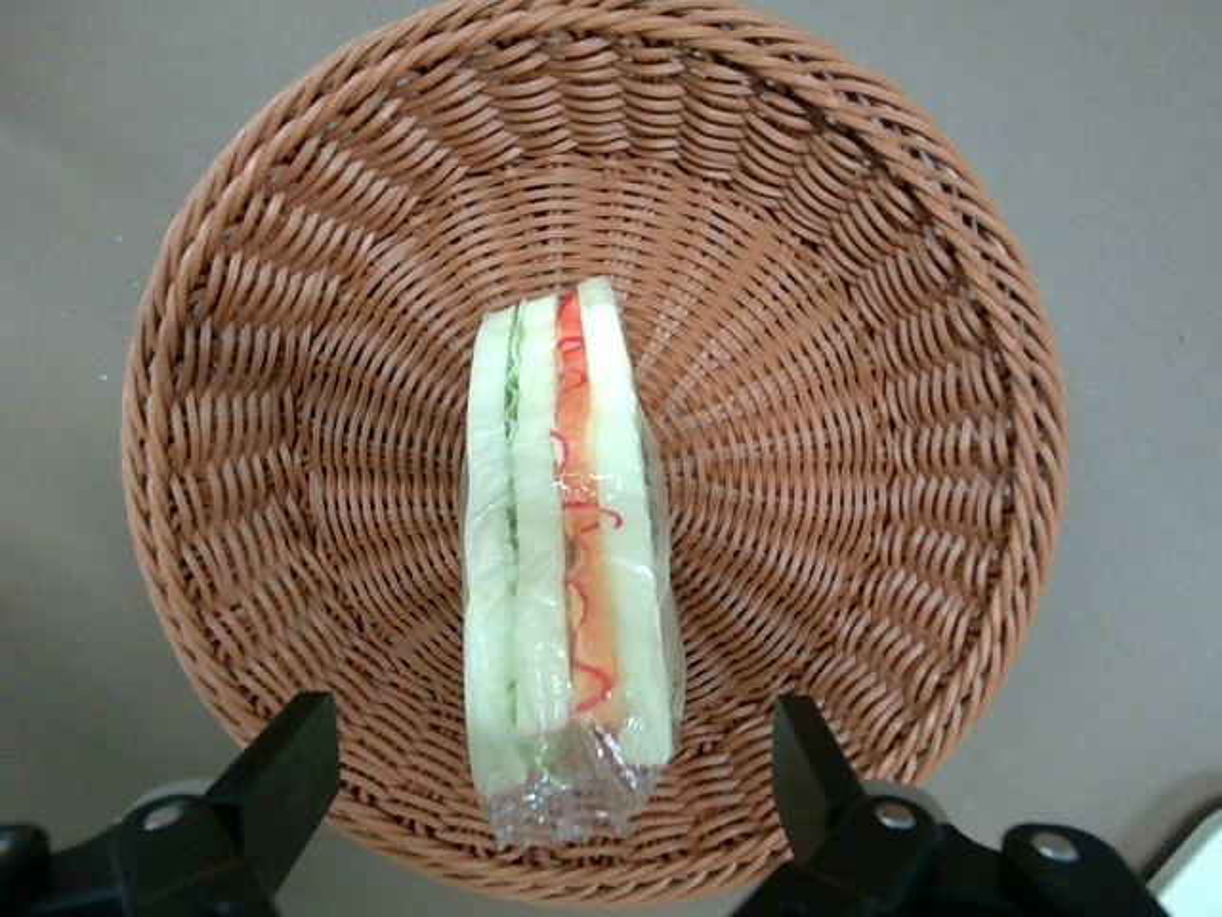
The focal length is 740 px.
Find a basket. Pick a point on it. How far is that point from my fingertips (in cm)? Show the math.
Where the fingertips would meet: at (561, 705), depth ≈ 16.3 cm
Basket: at (858, 440), depth ≈ 26.3 cm
Ahead = object depth − fingertip depth = 26.3 − 16.3 = 10.0 cm
Right of the fingertips ≈ 9.8 cm
Down from the fingertips ≈ -6.2 cm
Straight-line distance = √(ahead² + right² + down²) = √(10.0² + 9.8² + (-6.2)²) = 15.3 cm
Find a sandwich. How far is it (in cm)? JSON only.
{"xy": [566, 574], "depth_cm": 18.3}
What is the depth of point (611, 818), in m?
0.172
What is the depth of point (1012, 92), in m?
0.256
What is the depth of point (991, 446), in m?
0.230
